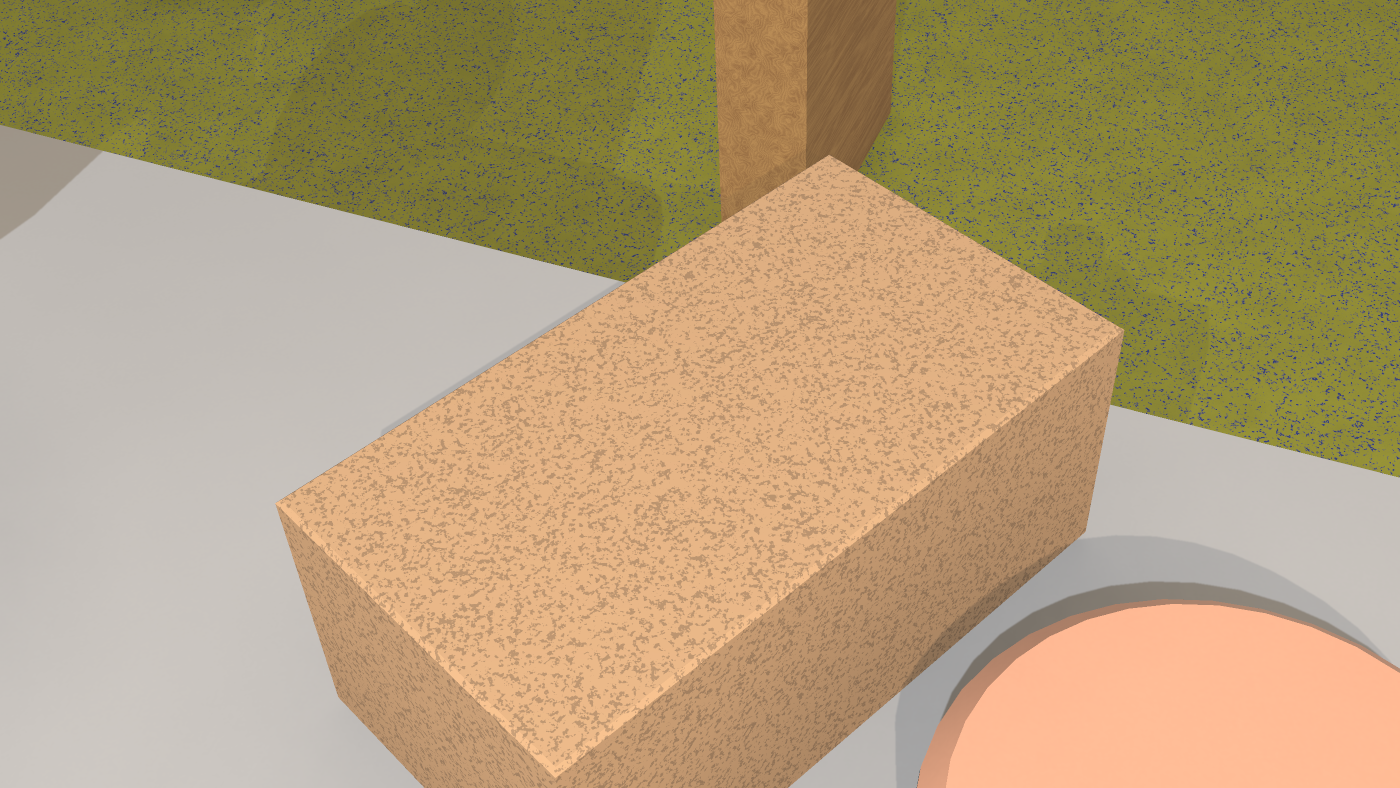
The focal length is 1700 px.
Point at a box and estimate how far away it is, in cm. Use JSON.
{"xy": [711, 504], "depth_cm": 24.9}
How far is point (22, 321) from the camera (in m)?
0.36
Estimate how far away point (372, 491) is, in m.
0.25
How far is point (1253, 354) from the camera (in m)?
1.56
